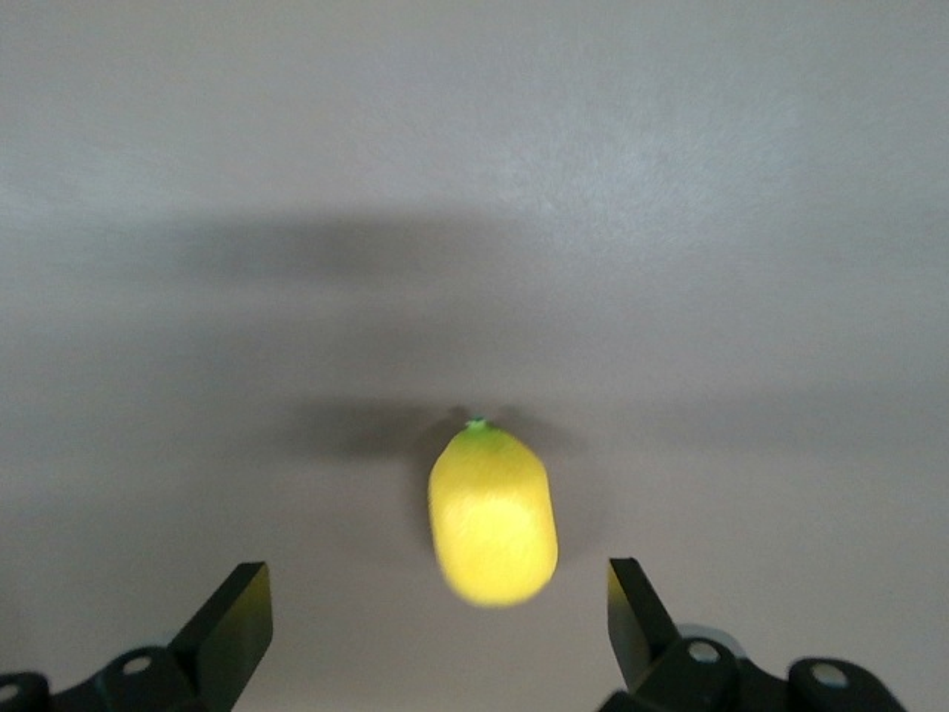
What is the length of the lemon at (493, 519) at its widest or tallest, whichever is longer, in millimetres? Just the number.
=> 86
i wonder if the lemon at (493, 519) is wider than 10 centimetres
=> no
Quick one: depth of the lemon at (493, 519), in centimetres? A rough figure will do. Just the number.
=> 24
